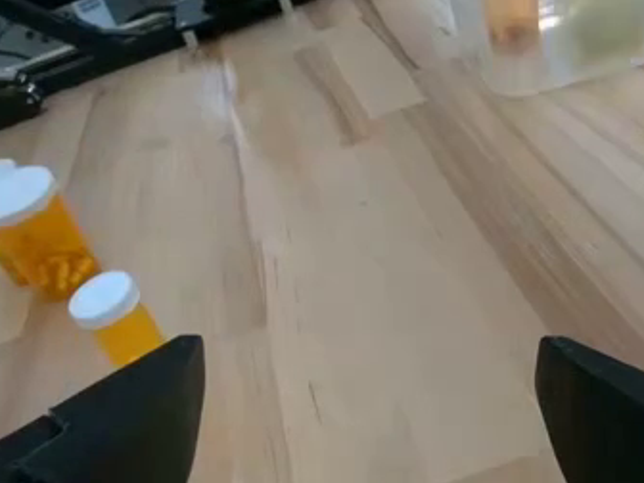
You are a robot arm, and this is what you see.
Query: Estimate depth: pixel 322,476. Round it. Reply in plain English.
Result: About 9in from the camera.
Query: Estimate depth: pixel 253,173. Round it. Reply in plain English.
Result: About 16in from the camera.
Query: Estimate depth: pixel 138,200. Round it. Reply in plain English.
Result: About 17in from the camera.
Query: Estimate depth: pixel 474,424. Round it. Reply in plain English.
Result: About 9in from the camera.
